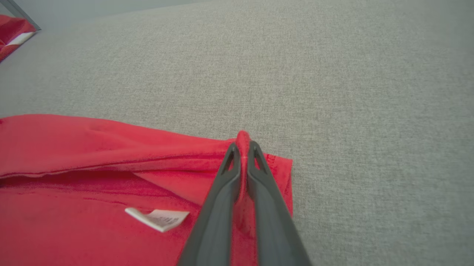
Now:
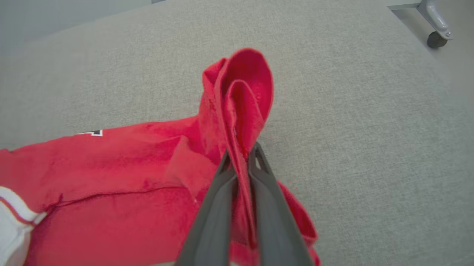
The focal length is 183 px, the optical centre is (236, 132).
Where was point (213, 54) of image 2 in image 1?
[335, 62]
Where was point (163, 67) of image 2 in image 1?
[266, 65]
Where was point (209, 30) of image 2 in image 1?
[327, 32]
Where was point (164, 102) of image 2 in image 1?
[266, 110]
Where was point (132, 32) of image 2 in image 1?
[227, 20]
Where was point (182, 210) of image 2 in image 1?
out of view
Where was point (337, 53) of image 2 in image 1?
out of view
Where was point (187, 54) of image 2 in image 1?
[298, 55]
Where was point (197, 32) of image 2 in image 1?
[311, 32]
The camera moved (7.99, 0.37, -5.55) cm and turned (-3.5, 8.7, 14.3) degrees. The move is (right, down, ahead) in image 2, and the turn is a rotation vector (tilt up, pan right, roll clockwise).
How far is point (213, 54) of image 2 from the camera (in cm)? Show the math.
Match in image 1: (335, 62)
Lens distortion: small
Corrected for the turn = (335, 62) rotated by (3.5, -8.7, -14.3) degrees = (284, 35)
Parallax in x = 284 - 213 = 71 px
Pixels from centre = 284 - 236 = 48 px
Depth = (focal length × move right - pixels from centre × move ahead) / parallax = (183 × 7.99 - 48 × (-5.55)) / 71 = (1462.17 - (-266.4)) / 71 = 1728.57 / 71 = 24.3 cm
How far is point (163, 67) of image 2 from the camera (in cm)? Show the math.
Match in image 1: (266, 65)
Lens distortion: small
Corrected for the turn = (266, 65) rotated by (3.5, -8.7, -14.3) degrees = (219, 51)
Parallax in x = 219 - 163 = 56 px
Pixels from centre = 219 - 236 = -17 px
Depth = (focal length × move right - pixels from centre × move ahead) / parallax = (183 × 7.99 - (-17) × (-5.55)) / 56 = (1462.17 - 94.35) / 56 = 1367.82 / 56 = 24.4 cm
